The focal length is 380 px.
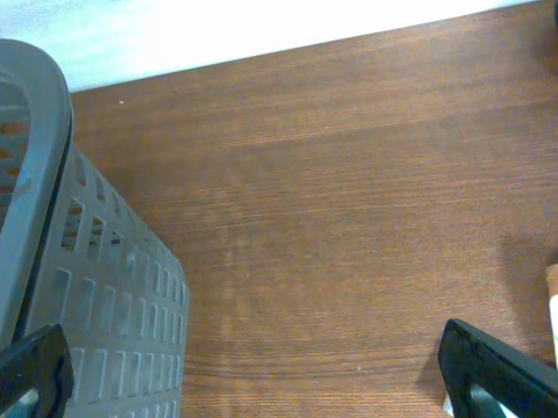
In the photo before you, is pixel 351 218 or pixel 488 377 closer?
pixel 488 377

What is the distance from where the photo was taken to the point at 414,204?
1.348ft

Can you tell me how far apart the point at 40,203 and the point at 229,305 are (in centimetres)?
28.2

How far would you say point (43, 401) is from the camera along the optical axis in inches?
3.29

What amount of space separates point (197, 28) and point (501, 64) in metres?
0.383

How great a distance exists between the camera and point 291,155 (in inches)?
18.27

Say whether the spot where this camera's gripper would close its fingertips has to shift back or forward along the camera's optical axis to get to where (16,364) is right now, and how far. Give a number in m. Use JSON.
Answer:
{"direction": "back", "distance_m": 0.020}

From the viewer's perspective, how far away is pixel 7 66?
179 millimetres

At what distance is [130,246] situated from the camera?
0.875ft

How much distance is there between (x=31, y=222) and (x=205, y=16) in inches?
16.90

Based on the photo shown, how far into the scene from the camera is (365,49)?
0.507 meters

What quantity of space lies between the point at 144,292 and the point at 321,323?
180 mm

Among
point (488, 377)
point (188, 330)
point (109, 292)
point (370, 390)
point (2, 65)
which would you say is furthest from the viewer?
point (188, 330)

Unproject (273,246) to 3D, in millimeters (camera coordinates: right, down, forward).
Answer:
(-6, 42, 421)

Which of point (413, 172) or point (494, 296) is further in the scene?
point (413, 172)

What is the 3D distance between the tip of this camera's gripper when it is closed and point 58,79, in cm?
15.5

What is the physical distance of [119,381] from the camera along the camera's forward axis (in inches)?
9.24

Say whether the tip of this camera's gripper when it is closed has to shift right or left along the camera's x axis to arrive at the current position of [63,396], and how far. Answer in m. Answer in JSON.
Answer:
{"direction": "left", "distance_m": 0.049}

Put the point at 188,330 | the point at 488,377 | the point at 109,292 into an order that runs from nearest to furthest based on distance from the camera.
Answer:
the point at 488,377 → the point at 109,292 → the point at 188,330

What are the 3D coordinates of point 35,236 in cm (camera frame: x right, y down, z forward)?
(-9.6, 1.1, 14.2)

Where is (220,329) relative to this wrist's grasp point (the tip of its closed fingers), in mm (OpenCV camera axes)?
(-56, 93, 301)

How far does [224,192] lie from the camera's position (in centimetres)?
46.1

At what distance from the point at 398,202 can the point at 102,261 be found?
0.306 meters

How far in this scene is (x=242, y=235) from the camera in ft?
1.425

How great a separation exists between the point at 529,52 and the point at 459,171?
180mm

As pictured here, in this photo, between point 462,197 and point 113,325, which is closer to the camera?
point 113,325

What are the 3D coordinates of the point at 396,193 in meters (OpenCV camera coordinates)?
(0.128, -0.017, 0.420)
